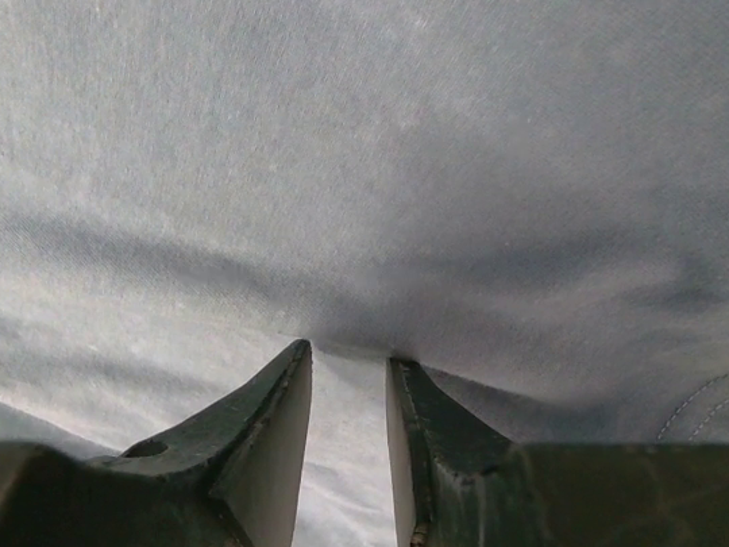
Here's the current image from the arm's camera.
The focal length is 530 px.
Q1. What is the range offset of the spot at 637,381 behind the spot at 178,19 in inches? Answer in JSON.
A1. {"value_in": 1.2}

Q2. What depth would a depth sensor at the camera report for the spot at 521,3 in inches? Answer in JSON.
A2. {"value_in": 3.3}

Q3. Is the spot at 281,181 at less than 3 inches from the camera? Answer in JSON.
A3. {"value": false}

Q4. For the spot at 89,351 and the spot at 130,162, which is farther from the camera? Answer in JSON.
A4. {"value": "spot at 89,351"}

Q5. Is the spot at 138,87 less than 2 inches away from where the picture was taken? Answer in JSON.
A5. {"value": false}

Q6. what is distance between the spot at 130,162 and the spot at 521,3
I need it in inches. Answer in JSON.
A6. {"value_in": 3.7}

